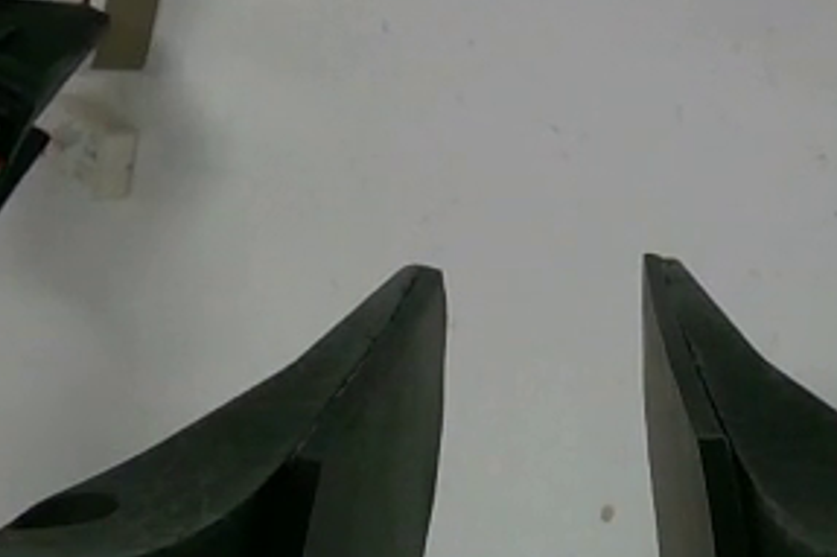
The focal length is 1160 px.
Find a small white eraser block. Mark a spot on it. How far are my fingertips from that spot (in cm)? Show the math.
Where the fingertips would meet: pixel (542, 285), depth: about 14.9 cm
Small white eraser block: pixel (94, 141), depth: about 47.3 cm
Ahead = object depth - fingertip depth = 47.3 - 14.9 = 32.4 cm
Right of the fingertips: about -19.6 cm
Down from the fingertips: about -1.7 cm
Distance = sqrt(ahead^2 + right^2 + down^2) = sqrt(32.4^2 + (-19.6)^2 + (-1.7)^2) = 37.9 cm
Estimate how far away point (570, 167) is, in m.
0.349
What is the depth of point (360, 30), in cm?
40.1
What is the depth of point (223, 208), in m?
0.448
